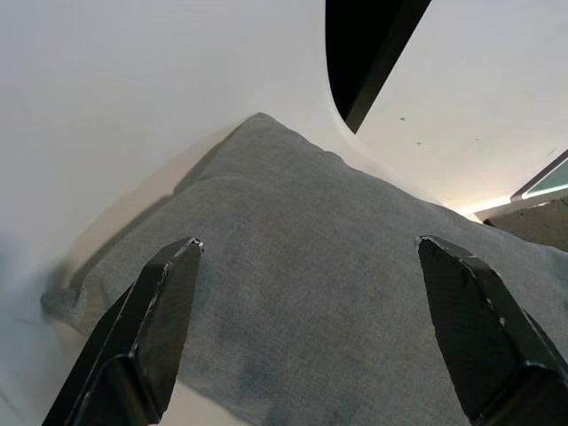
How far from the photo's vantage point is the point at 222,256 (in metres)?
0.220

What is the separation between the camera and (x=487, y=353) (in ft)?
0.251

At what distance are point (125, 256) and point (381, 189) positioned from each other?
192 mm

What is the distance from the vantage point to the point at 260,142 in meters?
0.321

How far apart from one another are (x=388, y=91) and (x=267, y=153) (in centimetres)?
23.0

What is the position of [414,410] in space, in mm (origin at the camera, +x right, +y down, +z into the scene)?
(70, 109, 198)

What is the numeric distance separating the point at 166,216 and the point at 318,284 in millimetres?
109

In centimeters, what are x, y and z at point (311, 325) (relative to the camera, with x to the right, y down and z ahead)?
(1.4, 6.6, 21.0)

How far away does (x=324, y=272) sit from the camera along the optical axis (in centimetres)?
22.6

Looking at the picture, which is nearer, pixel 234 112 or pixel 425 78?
pixel 234 112

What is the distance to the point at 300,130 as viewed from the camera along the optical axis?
37.9 cm

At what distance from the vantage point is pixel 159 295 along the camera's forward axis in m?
0.080

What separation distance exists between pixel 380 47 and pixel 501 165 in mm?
580

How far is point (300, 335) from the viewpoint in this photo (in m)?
0.207

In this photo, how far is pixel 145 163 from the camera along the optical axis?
0.918ft

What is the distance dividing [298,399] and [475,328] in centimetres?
14.4

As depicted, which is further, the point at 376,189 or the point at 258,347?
the point at 376,189

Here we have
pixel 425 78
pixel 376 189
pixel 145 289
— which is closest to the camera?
pixel 145 289

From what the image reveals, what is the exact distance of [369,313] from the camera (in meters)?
0.217

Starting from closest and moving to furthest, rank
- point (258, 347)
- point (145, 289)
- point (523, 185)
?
point (145, 289) < point (258, 347) < point (523, 185)

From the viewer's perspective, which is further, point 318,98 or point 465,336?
point 318,98

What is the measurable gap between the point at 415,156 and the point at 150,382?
60.8 centimetres

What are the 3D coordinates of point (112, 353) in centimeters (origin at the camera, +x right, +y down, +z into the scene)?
(-3.3, 2.7, 6.7)
